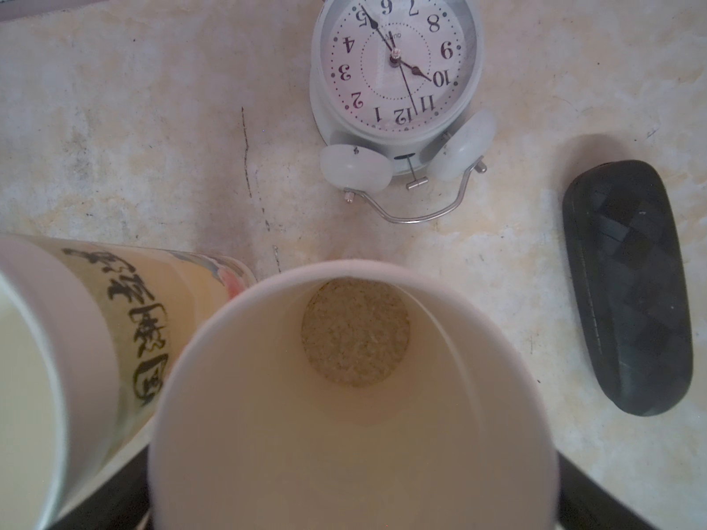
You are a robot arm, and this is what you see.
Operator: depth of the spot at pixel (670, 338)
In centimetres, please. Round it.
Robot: 20 centimetres
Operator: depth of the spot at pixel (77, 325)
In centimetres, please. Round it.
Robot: 7 centimetres
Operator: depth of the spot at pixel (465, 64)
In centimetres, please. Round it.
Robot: 18 centimetres
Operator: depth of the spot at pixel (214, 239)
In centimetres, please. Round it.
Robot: 23 centimetres
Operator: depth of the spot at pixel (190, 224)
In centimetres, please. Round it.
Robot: 23 centimetres
